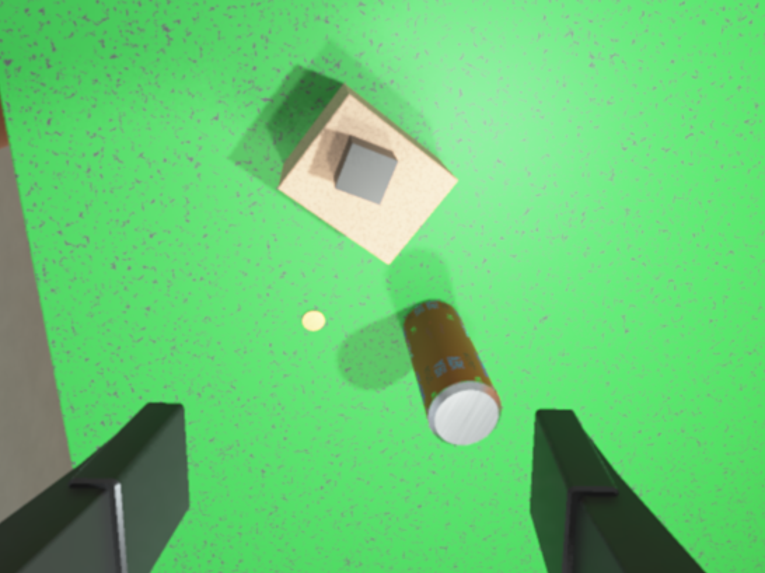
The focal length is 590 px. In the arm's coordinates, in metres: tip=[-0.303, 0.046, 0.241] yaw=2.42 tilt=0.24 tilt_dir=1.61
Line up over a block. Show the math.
Block: pixel (364, 170)
Where the gripper would land: (328, 145)
Error right in the picture ~ 0.021 m
Error up in the picture ~ -0.009 m
Picture right, in the arm's axes = (cos(yaw), sin(yaw)) = (cos(2.42), sin(2.42)) = (-0.751, 0.661)
Picture up, in the arm's axes = (-sin(yaw), cos(yaw)) = (-0.661, -0.751)
Move = error right * picture right + error up * picture up = 0.021 * (-0.751, 0.661) + (-0.009) * (-0.661, -0.751) = (-0.010, 0.021) m
Goal = tip + move = (-0.303, 0.046) + (-0.010, 0.021) = (-0.313, 0.067) m
Length of the move = sqrt((-0.010)**2 + 0.021**2) = 0.023 m
Already lined up (within 0.02 m)? 0.023 >= 0.02, so no
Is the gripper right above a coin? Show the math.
Coin: pixel (313, 320)
Where the gripper would land: (328, 145)
Error right in the picture ~ -0.017 m
Error up in the picture ~ -0.165 m
Picture right, in the arm's axes = (cos(yaw), sin(yaw)) = (cos(2.42), sin(2.42)) = (-0.751, 0.661)
Picture up, in the arm's axes = (-sin(yaw), cos(yaw)) = (-0.661, -0.751)
Move = error right * picture right + error up * picture up = -0.017 * (-0.751, 0.661) + (-0.165) * (-0.661, -0.751) = (0.122, 0.113) m
Goal = tip + move = (-0.303, 0.046) + (0.122, 0.113) = (-0.181, 0.159) m
Length of the move = sqrt(0.122**2 + 0.113**2) = 0.166 m
Lined up (within 0.02 m)? 0.166 >= 0.02, so no
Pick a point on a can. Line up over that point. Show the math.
Can: pixel (450, 376)
Where the gripper would land: (328, 145)
Error right in the picture ~ 0.078 m
Error up in the picture ~ -0.154 m
Picture right, in the arm's axes = (cos(yaw), sin(yaw)) = (cos(2.42), sin(2.42)) = (-0.751, 0.661)
Picture up, in the arm's axes = (-sin(yaw), cos(yaw)) = (-0.661, -0.751)
Move = error right * picture right + error up * picture up = 0.078 * (-0.751, 0.661) + (-0.154) * (-0.661, -0.751) = (0.043, 0.167) m
Goal = tip + move = (-0.303, 0.046) + (0.043, 0.167) = (-0.260, 0.213) m
Length of the move = sqrt(0.043**2 + 0.167**2) = 0.172 m
Already lined up (within 0.02 m)? 0.172 >= 0.02, so no
